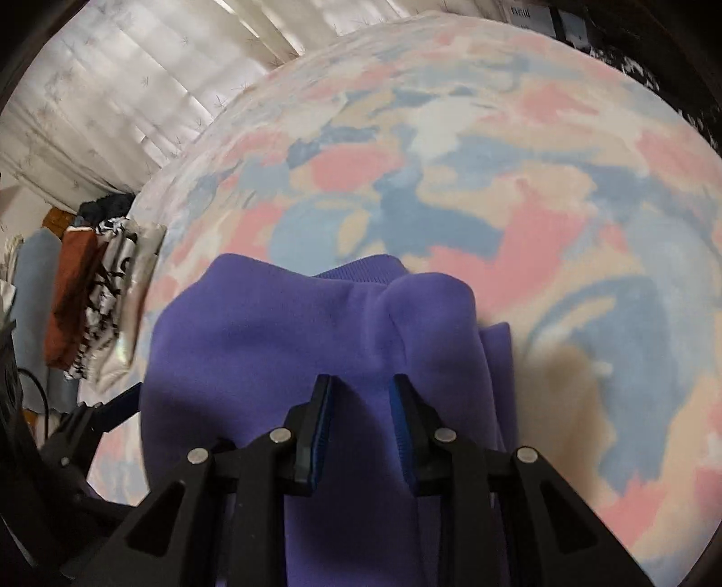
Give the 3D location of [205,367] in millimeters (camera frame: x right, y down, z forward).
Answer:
(-85, 31, 131)

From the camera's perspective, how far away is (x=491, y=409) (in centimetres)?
9.4

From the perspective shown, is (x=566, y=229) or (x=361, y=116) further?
(x=361, y=116)

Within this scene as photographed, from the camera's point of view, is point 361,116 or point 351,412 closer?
point 351,412

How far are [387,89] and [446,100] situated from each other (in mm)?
106

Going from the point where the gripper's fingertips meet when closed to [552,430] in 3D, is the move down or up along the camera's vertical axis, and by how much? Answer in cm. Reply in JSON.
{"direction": "down", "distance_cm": 2.4}

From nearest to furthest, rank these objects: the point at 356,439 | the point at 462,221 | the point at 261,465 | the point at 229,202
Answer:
the point at 261,465
the point at 356,439
the point at 462,221
the point at 229,202

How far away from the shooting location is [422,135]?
0.721 feet

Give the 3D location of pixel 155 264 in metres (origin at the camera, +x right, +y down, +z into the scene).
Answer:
(-0.380, -0.083, 0.401)

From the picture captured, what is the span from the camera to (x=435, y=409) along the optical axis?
0.286 ft

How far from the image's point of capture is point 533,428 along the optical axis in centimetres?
10.9

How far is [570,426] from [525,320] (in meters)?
0.06

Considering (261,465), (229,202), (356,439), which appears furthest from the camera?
(229,202)

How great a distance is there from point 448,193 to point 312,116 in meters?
0.29

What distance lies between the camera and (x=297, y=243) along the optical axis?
23.3 cm

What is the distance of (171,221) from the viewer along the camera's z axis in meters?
0.43

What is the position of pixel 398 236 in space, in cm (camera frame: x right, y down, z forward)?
(2.6, -5.1, 18.9)

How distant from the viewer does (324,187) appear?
0.25 m

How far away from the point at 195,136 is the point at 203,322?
128.1cm

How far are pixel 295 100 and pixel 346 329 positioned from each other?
19.76 inches

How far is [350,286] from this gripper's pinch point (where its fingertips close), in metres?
0.05

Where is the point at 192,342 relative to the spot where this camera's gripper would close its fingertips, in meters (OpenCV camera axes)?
(-0.096, -0.018, 0.005)

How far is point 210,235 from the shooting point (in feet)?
1.06

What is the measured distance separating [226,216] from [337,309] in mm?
281

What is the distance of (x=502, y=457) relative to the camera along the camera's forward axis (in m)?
0.07

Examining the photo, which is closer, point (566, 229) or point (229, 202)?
point (566, 229)

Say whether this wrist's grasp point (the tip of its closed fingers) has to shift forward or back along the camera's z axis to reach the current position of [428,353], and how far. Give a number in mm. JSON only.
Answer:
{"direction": "back", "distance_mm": 26}
